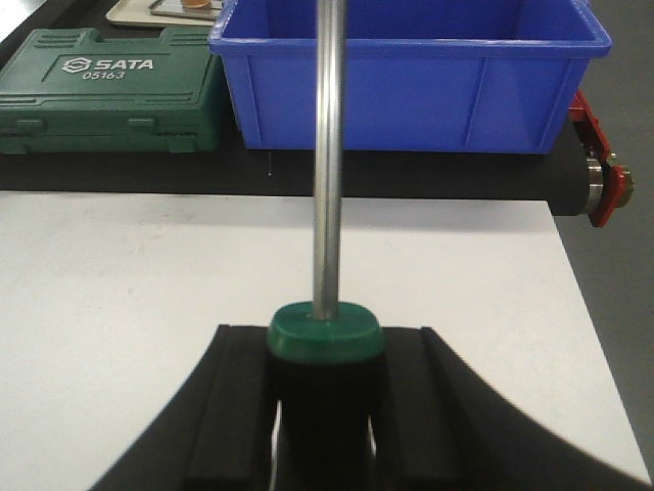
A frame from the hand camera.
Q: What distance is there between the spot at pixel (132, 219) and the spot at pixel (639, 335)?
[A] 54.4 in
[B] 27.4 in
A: A
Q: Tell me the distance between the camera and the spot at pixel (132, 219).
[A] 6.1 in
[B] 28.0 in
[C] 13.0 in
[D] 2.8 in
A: B
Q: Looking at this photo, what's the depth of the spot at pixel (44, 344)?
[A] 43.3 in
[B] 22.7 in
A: B
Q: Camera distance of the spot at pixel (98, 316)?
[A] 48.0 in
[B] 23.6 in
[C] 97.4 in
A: B
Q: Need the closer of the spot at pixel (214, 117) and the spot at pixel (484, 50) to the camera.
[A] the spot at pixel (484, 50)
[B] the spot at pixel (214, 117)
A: A
